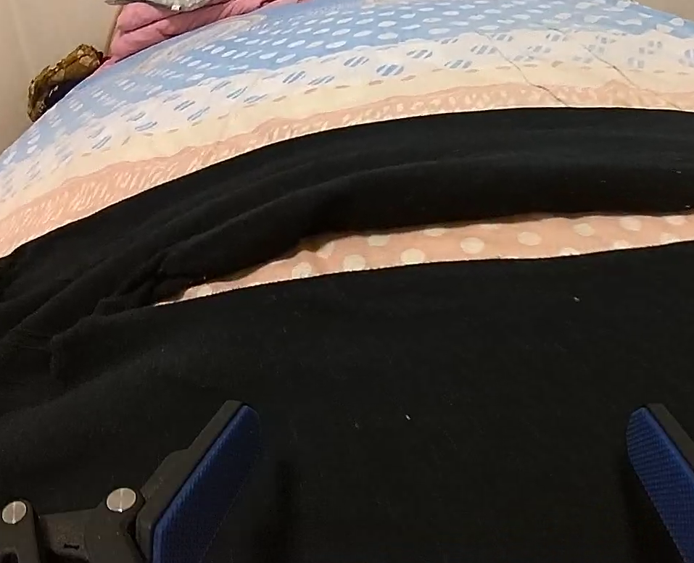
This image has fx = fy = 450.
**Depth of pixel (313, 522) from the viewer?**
around 0.116m

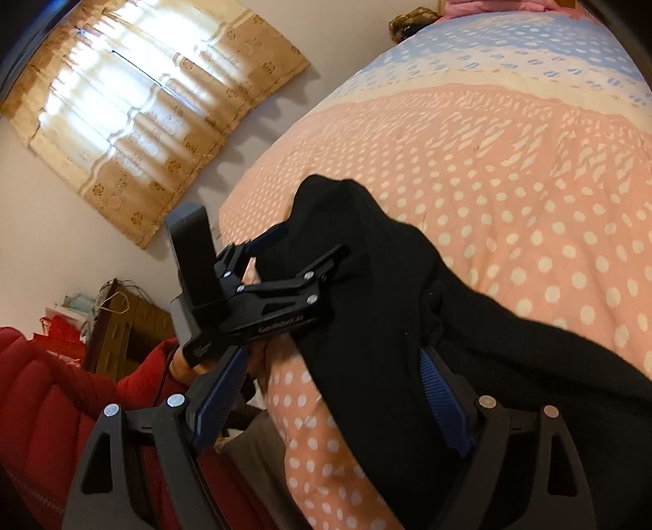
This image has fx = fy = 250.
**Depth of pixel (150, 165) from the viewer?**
around 1.041m

